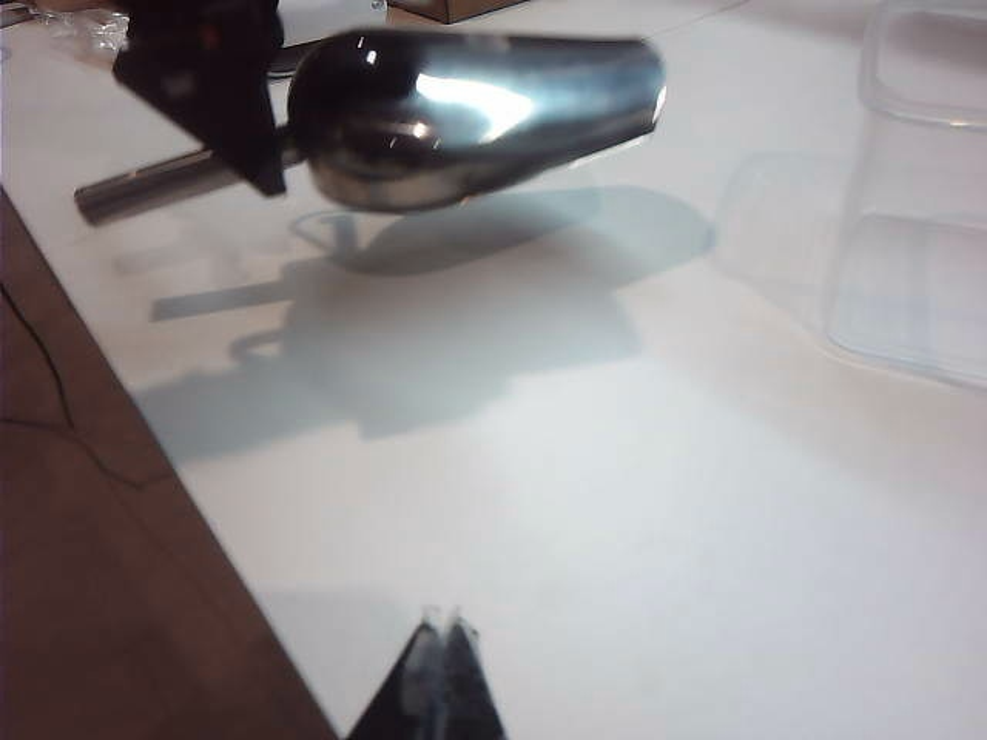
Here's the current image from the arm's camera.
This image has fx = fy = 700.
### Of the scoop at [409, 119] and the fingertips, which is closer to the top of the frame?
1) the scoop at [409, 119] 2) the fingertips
1)

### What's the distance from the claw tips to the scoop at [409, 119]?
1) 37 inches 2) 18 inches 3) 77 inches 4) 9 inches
4)

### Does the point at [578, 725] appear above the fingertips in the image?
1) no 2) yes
1)

